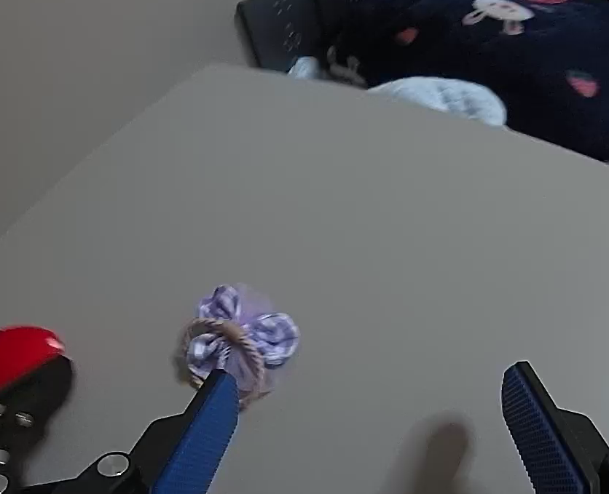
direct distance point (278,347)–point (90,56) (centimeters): 27.0
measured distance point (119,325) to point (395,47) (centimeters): 29.5
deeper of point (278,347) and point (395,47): point (395,47)
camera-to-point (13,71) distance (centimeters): 24.8
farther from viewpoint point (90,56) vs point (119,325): point (90,56)
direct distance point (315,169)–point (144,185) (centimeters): 11.0
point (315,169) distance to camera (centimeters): 22.5
